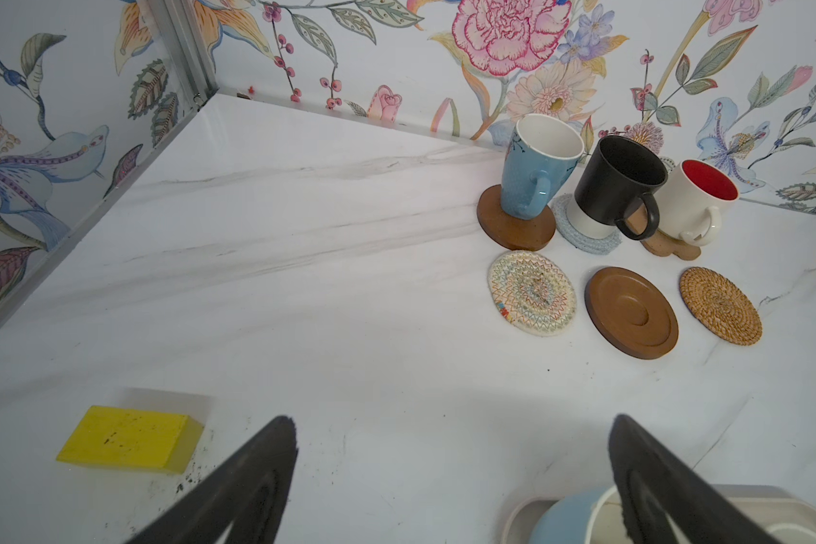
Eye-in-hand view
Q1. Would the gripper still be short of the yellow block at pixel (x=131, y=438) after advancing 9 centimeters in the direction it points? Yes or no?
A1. no

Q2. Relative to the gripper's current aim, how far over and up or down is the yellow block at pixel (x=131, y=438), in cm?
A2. 20.3 to the left, 10.3 down

